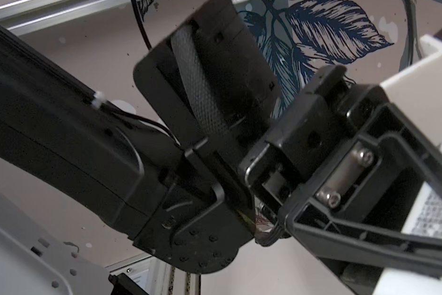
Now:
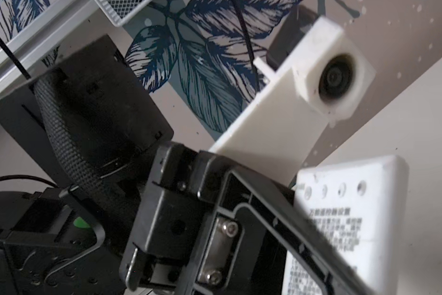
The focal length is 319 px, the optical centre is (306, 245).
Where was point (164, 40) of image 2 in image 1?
[257, 29]
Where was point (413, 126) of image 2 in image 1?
out of view
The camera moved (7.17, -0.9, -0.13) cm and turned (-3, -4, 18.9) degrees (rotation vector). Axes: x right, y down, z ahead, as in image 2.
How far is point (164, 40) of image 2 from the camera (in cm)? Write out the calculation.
Same point in image 1: (257, 29)
Lens distortion: small, but non-square pixels can throw off triangulation
Estimated depth ≈ 47.7 cm
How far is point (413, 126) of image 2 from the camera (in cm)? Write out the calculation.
Same point in image 1: out of view, so can't triangulate
Estimated depth ≈ 49.9 cm
